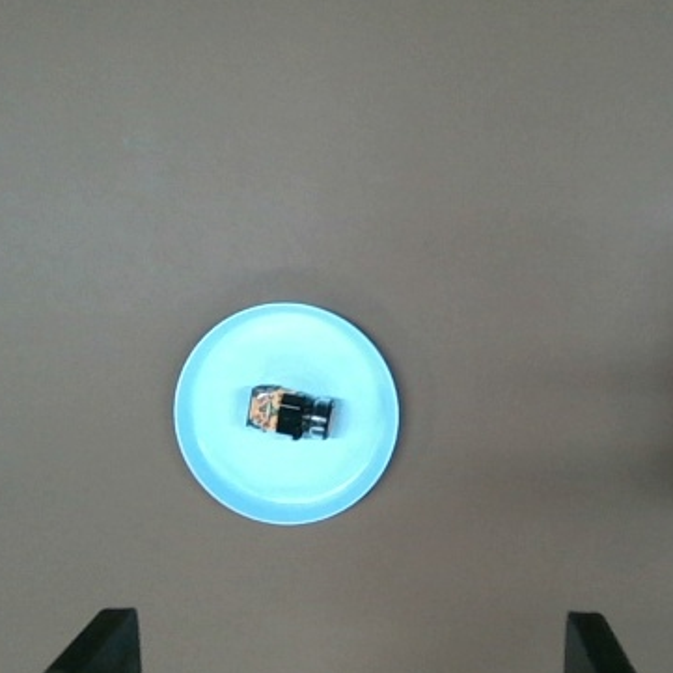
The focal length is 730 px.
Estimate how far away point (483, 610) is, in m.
0.636
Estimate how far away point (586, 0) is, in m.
0.574
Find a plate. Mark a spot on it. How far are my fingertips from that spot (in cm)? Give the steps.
Where the fingertips would meet: pixel (352, 652), depth: about 16.4 cm
Plate: pixel (273, 478), depth: about 62.3 cm
Ahead = object depth - fingertip depth = 62.3 - 16.4 = 45.9 cm
Right of the fingertips: about -9.7 cm
Down from the fingertips: about 2.3 cm
Straight-line distance = sqrt(ahead^2 + right^2 + down^2) = sqrt(45.9^2 + (-9.7)^2 + 2.3^2) = 47.0 cm
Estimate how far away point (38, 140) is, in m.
0.593
